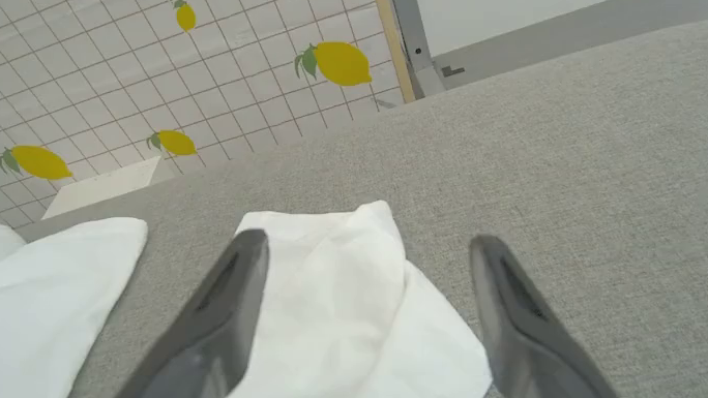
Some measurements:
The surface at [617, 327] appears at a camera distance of 20.7 centimetres.
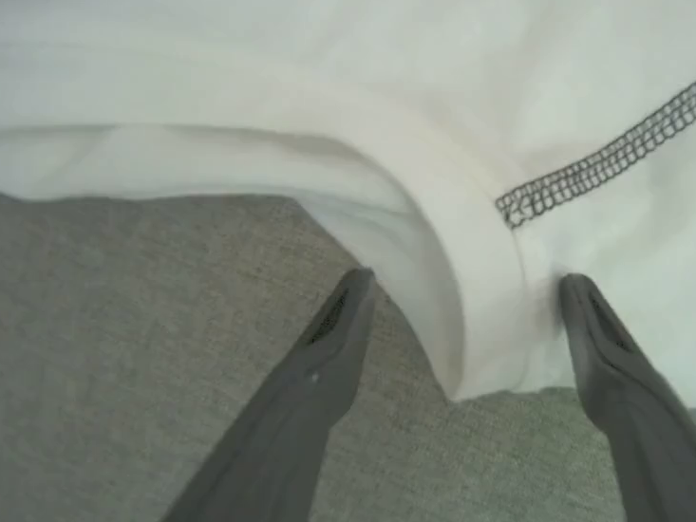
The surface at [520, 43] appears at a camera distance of 9.9 centimetres.
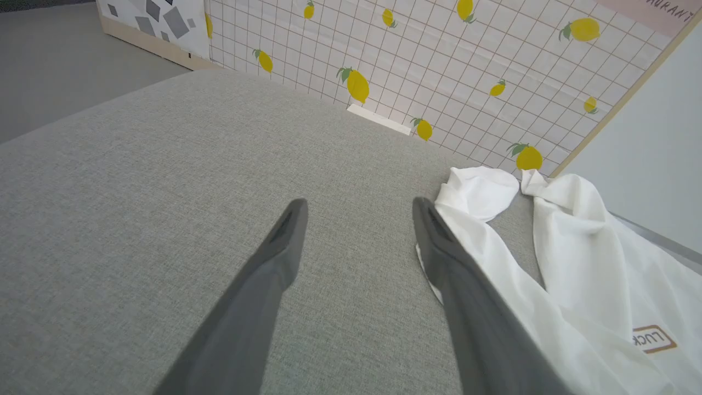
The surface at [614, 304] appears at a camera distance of 22.2 centimetres.
